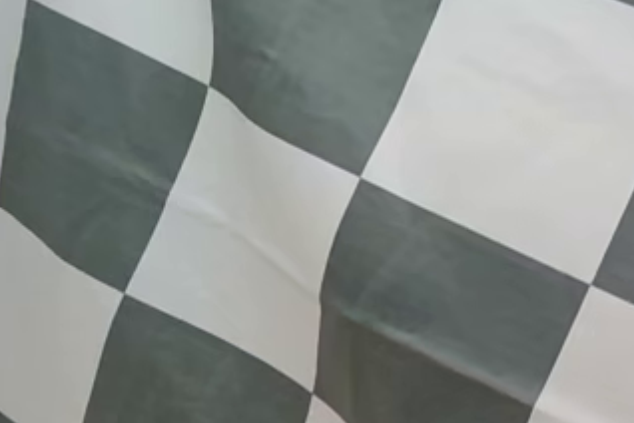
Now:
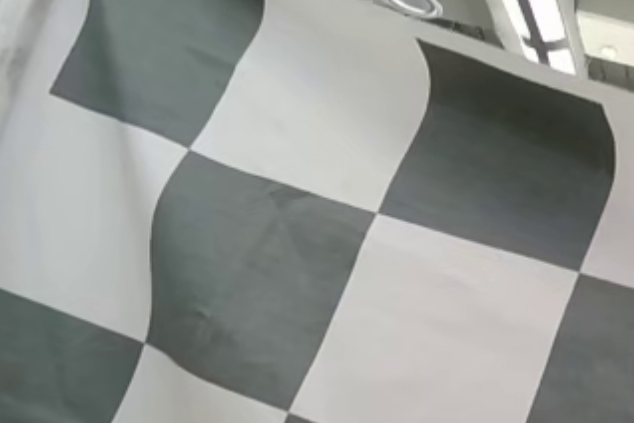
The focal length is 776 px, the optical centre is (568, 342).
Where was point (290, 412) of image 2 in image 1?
[362, 177]
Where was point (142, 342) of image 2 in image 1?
[206, 84]
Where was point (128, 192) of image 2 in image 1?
out of view
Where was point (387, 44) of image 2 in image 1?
out of view
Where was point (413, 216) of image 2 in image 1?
out of view
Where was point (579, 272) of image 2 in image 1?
out of view
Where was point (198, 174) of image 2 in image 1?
out of view
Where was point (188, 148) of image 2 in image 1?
out of view
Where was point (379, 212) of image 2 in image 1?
out of view
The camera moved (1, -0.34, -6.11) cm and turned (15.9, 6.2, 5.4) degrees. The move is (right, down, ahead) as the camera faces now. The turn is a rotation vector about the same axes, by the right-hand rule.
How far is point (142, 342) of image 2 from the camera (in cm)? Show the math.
Same point in image 1: (206, 84)
Lens distortion: small
With the camera's turn undone = (206, 84) rotated by (-15.9, -6.2, -5.4) degrees = (104, 339)
Parallax in x = 104 - 142 = -38 px
Pixels from centre = 104 - 568 = -464 px
Depth = (focal length × move right - pixels from centre × move ahead) / parallax = (776 × 1 - (-464) × (-6.11)) / (-38) = (776 - 2835.04) / (-38) = -2059.04 / (-38) = 54.2 cm
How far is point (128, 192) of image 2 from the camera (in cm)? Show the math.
Same point in image 1: out of view, so can't triangulate
Estimated depth ≈ 56.1 cm
